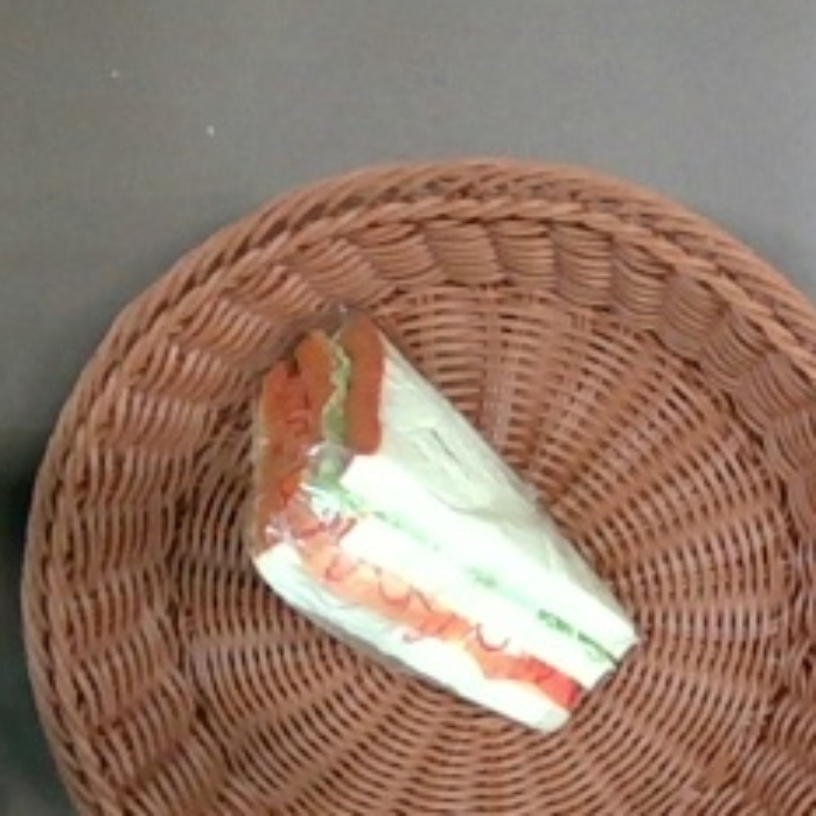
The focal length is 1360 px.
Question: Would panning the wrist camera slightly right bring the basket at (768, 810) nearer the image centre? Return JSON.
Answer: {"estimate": "yes"}

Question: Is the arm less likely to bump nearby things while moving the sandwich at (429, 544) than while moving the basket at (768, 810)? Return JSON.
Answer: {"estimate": "yes"}

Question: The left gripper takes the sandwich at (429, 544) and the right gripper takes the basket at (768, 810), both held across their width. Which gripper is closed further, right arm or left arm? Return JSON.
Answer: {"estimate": "left arm"}

